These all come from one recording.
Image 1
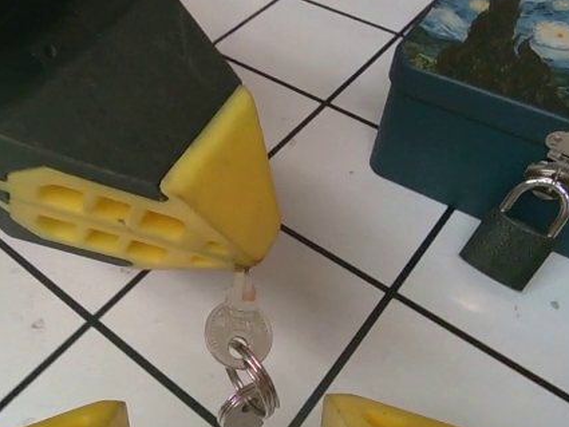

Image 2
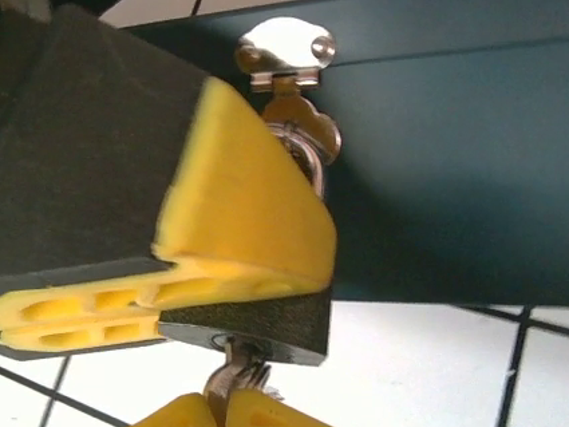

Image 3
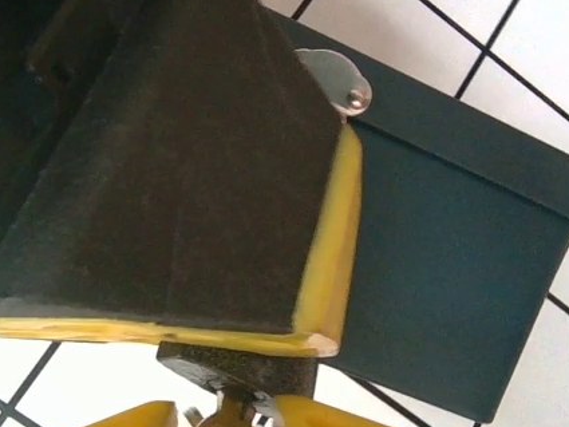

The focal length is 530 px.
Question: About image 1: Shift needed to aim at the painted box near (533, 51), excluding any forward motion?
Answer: 15 centimeters to the right and 4 centimeters up, roughly.

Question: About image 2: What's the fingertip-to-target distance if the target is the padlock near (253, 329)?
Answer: Around 2 centimeters, I'd say.

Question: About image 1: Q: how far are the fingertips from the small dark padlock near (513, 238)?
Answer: Around 20 centimeters to the small dark padlock near (513, 238).

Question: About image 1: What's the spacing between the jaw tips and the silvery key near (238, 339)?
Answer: It measures 3 centimeters.

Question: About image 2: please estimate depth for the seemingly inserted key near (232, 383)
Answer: Roughly 9 centimeters from the viewpoint.

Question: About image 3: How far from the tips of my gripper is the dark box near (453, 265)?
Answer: That's about 8 centimeters.

